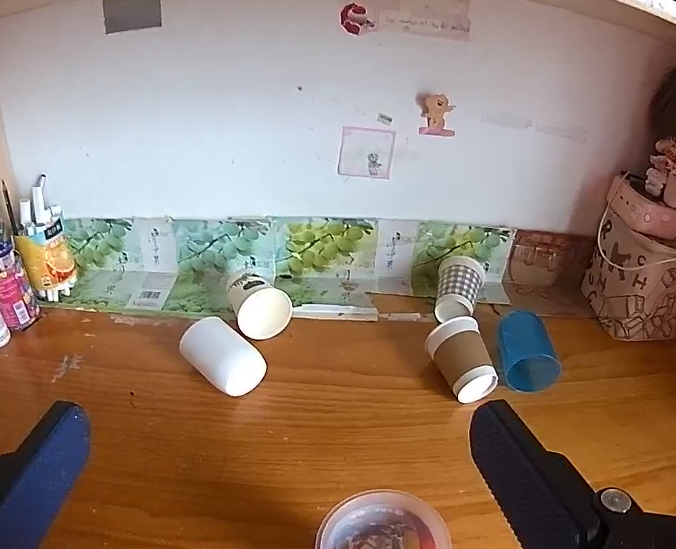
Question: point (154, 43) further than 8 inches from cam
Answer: Yes.

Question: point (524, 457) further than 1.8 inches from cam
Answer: Yes.

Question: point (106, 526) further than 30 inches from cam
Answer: No.

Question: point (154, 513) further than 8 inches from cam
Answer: Yes.

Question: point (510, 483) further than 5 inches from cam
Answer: No.

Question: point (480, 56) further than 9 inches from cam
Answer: Yes.

